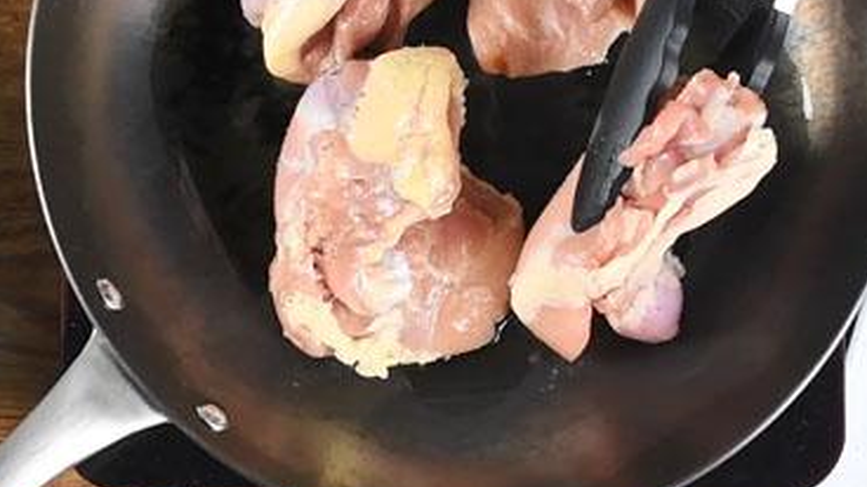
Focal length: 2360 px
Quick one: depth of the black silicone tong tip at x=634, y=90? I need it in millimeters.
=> 756 millimeters
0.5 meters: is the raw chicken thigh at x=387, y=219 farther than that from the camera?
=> yes
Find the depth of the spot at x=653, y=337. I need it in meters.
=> 0.831 meters
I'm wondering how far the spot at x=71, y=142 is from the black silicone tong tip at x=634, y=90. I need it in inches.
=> 8.0 inches
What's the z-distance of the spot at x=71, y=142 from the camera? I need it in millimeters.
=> 819 millimeters
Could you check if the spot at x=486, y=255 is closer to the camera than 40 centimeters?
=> no
